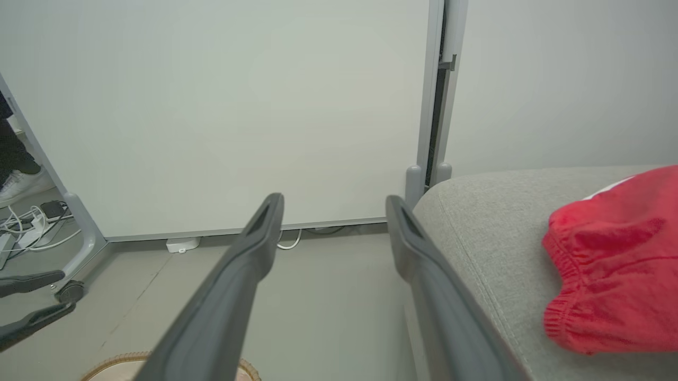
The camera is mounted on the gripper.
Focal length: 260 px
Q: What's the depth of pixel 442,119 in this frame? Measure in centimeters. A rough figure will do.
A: 63cm
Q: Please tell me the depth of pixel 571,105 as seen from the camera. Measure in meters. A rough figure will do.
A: 0.61m
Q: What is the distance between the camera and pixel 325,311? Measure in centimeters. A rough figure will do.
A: 61cm
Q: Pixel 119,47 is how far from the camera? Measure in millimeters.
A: 521mm
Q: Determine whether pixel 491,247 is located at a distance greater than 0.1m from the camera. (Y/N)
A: Y
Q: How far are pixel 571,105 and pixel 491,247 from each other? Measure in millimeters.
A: 598mm
